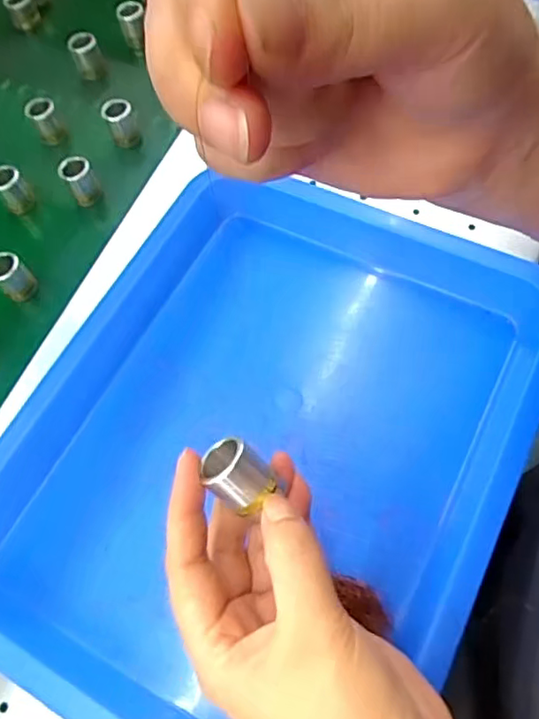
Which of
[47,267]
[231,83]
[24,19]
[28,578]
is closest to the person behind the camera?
[231,83]

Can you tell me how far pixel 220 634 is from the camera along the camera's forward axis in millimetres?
202

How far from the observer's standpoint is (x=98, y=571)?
0.31 metres

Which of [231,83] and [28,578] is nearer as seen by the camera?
[231,83]

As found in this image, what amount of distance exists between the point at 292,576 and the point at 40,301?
12.43 inches

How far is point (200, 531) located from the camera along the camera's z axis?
215 millimetres

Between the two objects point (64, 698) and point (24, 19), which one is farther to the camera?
point (24, 19)

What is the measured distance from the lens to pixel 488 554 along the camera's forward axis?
0.27 metres

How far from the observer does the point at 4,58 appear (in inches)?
21.72

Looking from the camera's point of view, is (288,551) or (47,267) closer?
(288,551)

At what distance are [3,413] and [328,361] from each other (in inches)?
8.37

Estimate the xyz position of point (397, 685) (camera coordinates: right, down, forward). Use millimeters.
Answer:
(42, 108, 188)

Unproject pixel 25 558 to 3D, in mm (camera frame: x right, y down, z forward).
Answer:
(-133, 108, 308)

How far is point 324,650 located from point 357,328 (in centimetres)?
21.6

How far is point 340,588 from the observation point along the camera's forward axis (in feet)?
0.90

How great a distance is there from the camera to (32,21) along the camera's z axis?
1.807 ft

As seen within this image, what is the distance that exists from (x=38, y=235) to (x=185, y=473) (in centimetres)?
33.9

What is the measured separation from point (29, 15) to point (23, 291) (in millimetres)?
321

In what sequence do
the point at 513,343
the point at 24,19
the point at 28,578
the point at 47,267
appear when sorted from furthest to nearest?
the point at 24,19
the point at 47,267
the point at 513,343
the point at 28,578

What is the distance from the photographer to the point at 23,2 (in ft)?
1.78

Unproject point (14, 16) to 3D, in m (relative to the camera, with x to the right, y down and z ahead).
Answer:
(-0.246, -0.332, 0.548)

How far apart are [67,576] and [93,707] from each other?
0.226 ft

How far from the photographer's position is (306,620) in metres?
0.18
